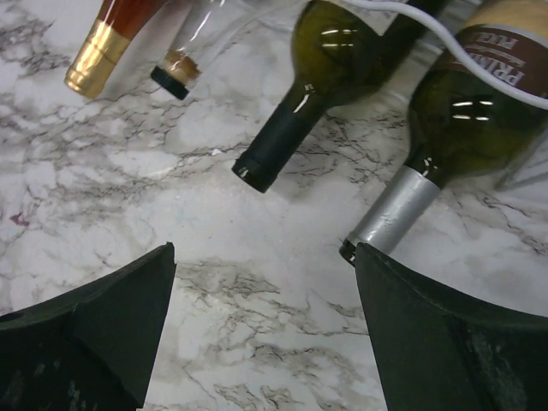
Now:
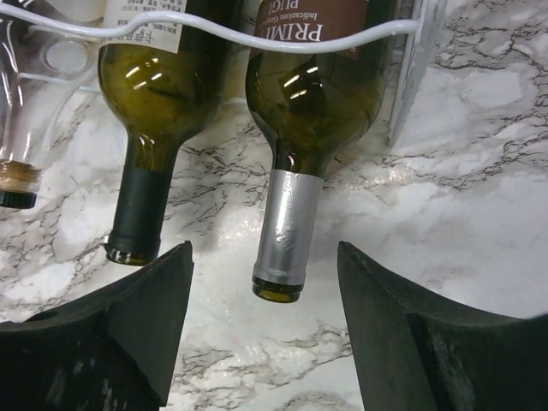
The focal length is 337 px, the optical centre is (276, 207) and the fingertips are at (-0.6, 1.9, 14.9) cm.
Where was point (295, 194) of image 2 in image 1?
[415, 194]
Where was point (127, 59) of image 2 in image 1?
[332, 20]
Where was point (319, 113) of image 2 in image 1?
[469, 139]
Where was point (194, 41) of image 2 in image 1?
[393, 32]
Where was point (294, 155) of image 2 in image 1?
[430, 161]
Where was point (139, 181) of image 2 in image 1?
[289, 121]
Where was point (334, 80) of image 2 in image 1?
[501, 121]
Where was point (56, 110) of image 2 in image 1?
[235, 29]
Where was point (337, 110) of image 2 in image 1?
[485, 145]
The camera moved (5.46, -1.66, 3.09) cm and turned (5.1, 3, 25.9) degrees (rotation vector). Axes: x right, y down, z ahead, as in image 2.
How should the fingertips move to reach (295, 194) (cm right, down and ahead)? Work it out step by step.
In image 1: (415, 194)
Lens distortion: small
Corrected for the turn = (415, 194) rotated by (-5.1, -3, -25.9) degrees = (382, 169)
Parallax in x = 382 - 295 = 87 px
Pixels from centre = 382 - 276 = 106 px
Depth = (focal length × move right - pixels from centre × move ahead) / parallax = (337 × 5.46 - 106 × 3.09) / 87 = (1840.02 - 327.54) / 87 = 1512.48 / 87 = 17.4 cm
Right of the camera = (x - centre x) × depth / focal length = (295 - 276) × 17.4 / 337 = 1.0 cm
Down from the camera = (y - centre y) × depth / focal length = (194 - 207) × 17.4 / 337 = -0.7 cm
From the fingertips = (right, down, depth) - fingertips = (1.0, -0.7, 17.4) - (-0.6, 1.9, 14.9) = (1.6, -2.6, 2.5) cm
Would the fingertips close on that exact spot? no
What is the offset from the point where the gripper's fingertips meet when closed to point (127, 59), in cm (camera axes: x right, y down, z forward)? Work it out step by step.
In image 1: (332, 20)
Lens distortion: small
Corrected for the turn = (332, 20) rotated by (-5.1, -3, -25.9) degrees = (236, 55)
Parallax in x = 236 - 127 = 109 px
Pixels from centre = 236 - 276 = -40 px
Depth = (focal length × move right - pixels from centre × move ahead) / parallax = (337 × 5.46 - (-40) × 3.09) / 109 = (1840.02 - (-123.6)) / 109 = 1963.62 / 109 = 18.0 cm
Right of the camera ≈ -8.1 cm
Down from the camera ≈ -8.0 cm
From the fingertips = (right, down, depth) - fingertips = (-8.1, -8.0, 18.0) - (-0.6, 1.9, 14.9) = (-7.5, -9.9, 3.1) cm
Would the fingertips close on that exact spot? no
